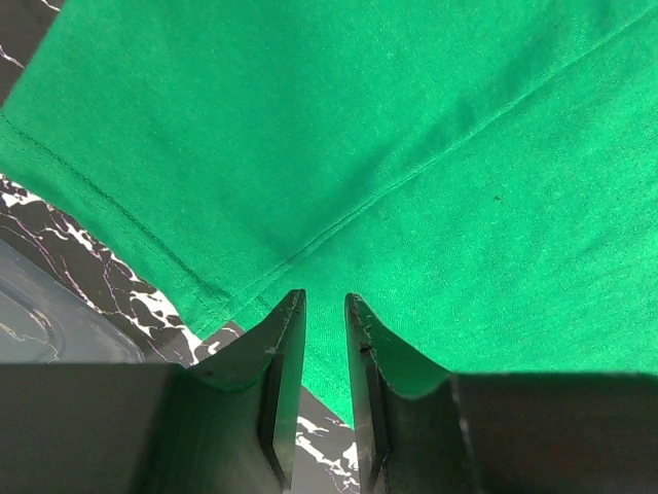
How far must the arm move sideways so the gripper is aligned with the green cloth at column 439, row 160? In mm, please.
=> Right 39 millimeters
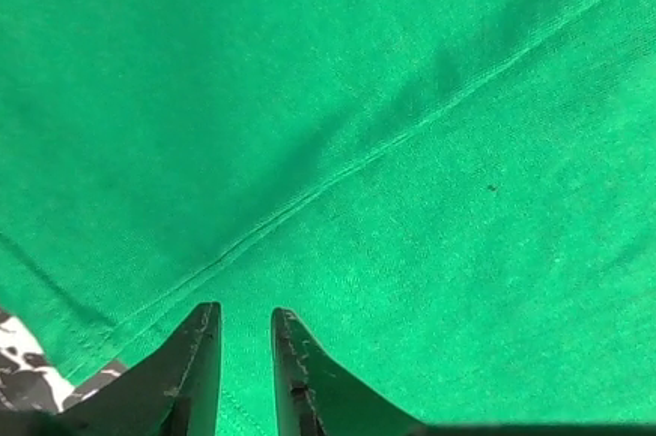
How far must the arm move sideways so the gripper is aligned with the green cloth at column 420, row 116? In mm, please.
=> Right 42 millimeters
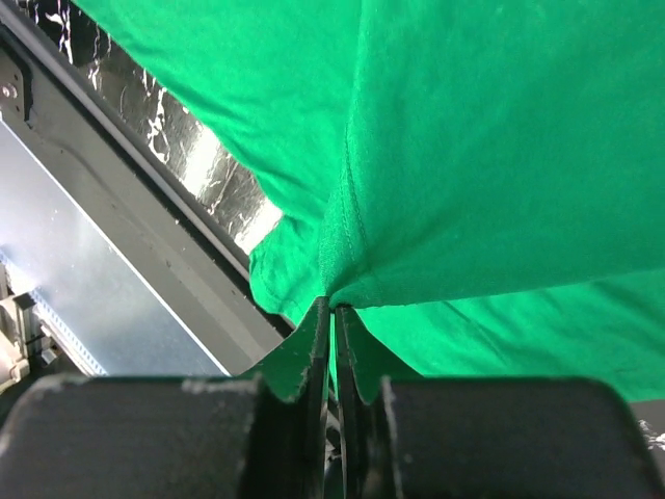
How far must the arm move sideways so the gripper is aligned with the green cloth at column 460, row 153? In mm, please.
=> Right 63 millimeters
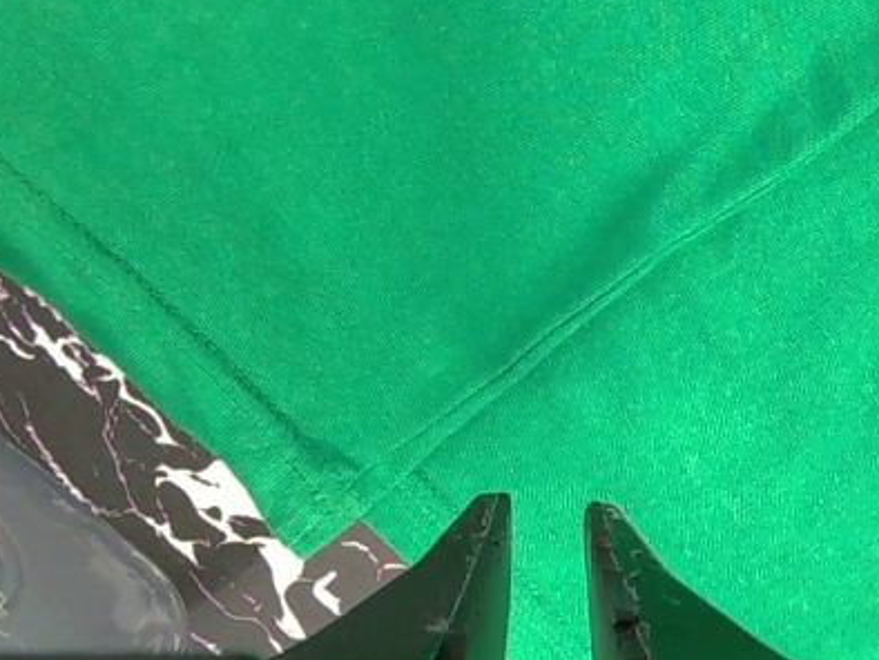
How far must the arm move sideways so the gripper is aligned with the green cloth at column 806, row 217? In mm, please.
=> Right 46 millimeters
